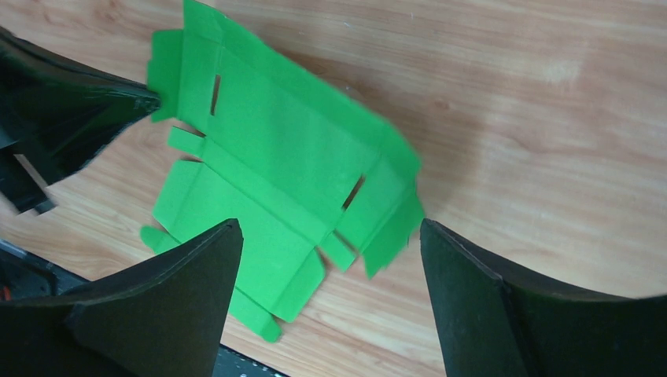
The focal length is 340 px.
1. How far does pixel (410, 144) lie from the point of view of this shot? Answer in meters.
Estimated at 0.23 meters.
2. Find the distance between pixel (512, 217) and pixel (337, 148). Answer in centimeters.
Best guess: 12 centimeters.
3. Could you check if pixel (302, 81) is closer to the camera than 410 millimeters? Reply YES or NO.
YES
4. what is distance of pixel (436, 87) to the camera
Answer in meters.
Roughly 0.21 meters from the viewpoint.
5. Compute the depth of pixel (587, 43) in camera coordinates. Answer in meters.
Depth: 0.18 meters.
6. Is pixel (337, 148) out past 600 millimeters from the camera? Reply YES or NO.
NO
